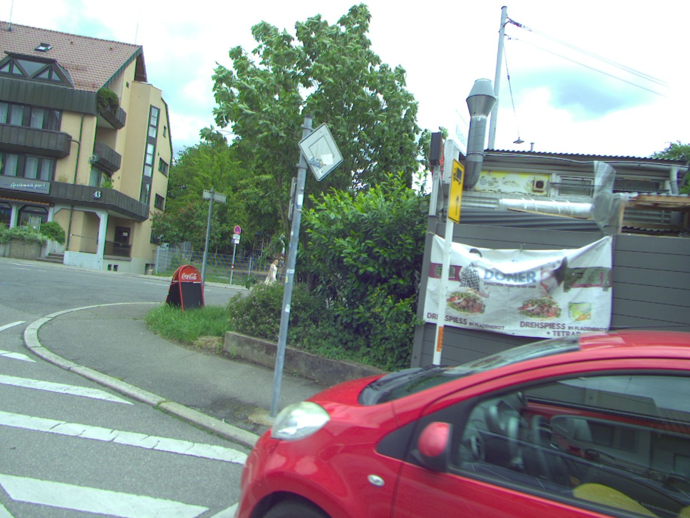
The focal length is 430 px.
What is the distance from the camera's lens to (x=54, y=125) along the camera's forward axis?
85.1 ft

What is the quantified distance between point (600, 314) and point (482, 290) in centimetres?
110

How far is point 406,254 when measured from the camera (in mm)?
5560

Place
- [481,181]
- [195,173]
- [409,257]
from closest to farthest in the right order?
[409,257] → [481,181] → [195,173]

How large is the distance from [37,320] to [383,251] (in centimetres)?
646

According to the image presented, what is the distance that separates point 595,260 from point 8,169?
102 ft

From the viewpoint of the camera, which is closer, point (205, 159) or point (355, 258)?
point (355, 258)

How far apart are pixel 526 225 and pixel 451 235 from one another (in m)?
1.76

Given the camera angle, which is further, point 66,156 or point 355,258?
point 66,156

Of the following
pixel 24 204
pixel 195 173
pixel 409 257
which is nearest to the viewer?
pixel 409 257

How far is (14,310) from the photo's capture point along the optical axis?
813 cm

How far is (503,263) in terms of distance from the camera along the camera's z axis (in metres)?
4.62

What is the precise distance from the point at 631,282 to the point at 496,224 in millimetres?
1930

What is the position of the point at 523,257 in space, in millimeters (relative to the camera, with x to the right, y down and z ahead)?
(1907, -20, 4570)

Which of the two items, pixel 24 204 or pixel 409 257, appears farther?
pixel 24 204

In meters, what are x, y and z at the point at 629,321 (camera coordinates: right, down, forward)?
(2.70, 0.57, 4.04)

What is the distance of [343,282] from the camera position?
647 cm

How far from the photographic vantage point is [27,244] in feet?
70.8

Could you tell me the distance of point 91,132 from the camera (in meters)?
25.9

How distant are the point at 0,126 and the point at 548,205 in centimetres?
2967

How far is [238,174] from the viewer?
38205mm

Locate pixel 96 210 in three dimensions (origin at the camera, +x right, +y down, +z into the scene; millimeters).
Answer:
(-15052, -2791, 25669)

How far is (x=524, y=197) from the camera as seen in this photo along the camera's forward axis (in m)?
6.58
